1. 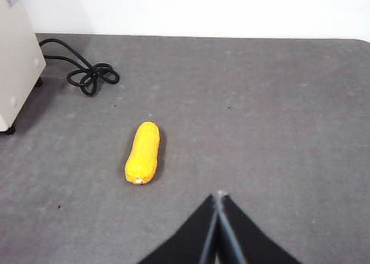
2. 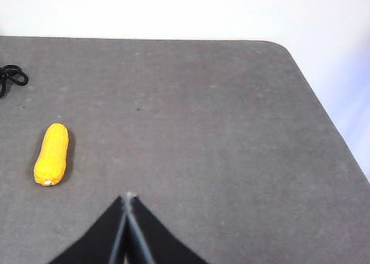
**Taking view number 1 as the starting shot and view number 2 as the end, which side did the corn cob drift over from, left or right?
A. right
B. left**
A. right

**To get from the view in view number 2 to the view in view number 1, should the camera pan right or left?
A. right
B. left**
B. left

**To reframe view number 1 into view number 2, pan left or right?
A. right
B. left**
A. right

